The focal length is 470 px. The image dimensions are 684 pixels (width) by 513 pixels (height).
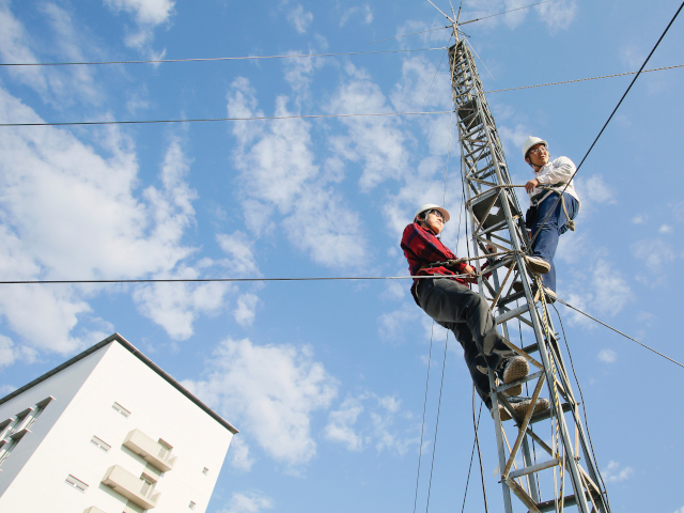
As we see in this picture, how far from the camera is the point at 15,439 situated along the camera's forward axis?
24094 mm

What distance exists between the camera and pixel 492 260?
5.36 m

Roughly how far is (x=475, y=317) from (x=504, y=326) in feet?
2.14

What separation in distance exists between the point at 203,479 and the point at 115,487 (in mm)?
6536

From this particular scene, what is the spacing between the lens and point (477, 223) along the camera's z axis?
6.08 metres

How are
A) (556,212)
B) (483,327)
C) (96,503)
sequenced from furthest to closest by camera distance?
(96,503) > (556,212) > (483,327)

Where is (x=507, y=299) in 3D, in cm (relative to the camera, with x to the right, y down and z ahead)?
(183, 48, 517)

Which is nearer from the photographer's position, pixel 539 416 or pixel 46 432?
pixel 539 416

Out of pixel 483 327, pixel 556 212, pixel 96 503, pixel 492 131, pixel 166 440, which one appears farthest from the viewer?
pixel 166 440

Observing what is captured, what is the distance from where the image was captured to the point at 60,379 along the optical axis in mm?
26797

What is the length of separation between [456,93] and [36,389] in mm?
30390

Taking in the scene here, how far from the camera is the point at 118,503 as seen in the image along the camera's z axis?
23.0 meters

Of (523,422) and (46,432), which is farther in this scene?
(46,432)

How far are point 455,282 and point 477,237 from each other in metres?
1.16

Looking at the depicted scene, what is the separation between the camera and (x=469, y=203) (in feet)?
20.5

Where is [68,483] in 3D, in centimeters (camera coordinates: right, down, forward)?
(-1260, 1048, 2155)

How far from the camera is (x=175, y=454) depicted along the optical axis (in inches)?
1073

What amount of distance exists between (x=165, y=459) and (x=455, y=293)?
26659mm

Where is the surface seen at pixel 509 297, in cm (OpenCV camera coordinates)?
(184, 45, 515)

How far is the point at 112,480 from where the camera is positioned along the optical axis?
22.7 metres

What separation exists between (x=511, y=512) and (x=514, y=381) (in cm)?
109

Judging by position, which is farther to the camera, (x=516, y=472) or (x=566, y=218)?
(x=566, y=218)

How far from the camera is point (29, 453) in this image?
70.3 ft
